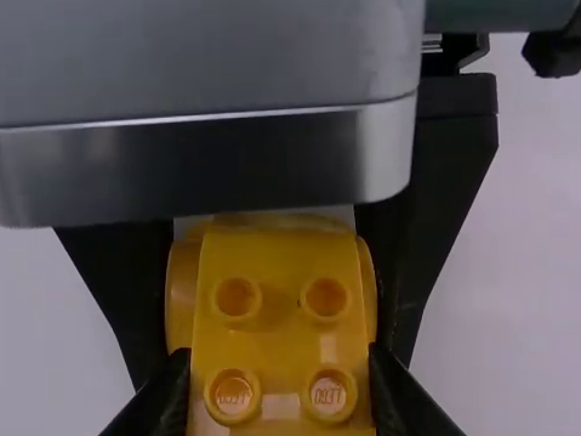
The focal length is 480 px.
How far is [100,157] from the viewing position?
6.1 centimetres

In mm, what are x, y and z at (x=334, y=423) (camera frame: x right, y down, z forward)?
(7, 35, 82)

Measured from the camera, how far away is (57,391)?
0.141 meters

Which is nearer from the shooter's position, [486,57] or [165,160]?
[165,160]

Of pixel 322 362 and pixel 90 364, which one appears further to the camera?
pixel 90 364

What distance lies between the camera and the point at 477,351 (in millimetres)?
153

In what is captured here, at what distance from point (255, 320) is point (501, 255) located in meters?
0.113

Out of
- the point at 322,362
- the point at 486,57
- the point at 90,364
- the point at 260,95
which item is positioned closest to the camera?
the point at 260,95

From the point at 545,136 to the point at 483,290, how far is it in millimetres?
78

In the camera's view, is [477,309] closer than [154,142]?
No

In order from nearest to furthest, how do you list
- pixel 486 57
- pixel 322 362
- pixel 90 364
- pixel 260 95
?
pixel 260 95
pixel 322 362
pixel 90 364
pixel 486 57

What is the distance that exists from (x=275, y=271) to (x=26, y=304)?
10.1 centimetres

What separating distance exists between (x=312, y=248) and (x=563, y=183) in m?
0.133

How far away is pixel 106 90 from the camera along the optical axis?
5.6cm

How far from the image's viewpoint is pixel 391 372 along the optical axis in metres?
0.081

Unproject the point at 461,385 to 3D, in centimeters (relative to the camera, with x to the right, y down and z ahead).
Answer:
(5.2, 5.1, 14.8)

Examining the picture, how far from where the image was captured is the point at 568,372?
15.1cm

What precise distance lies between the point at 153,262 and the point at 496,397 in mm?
110

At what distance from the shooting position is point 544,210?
0.179 meters

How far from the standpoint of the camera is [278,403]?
8.4 centimetres

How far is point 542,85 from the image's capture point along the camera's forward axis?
211 millimetres

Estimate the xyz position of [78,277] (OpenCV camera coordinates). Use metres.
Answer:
(-0.071, 0.020, 0.159)

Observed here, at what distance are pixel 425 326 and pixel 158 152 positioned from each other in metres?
0.121
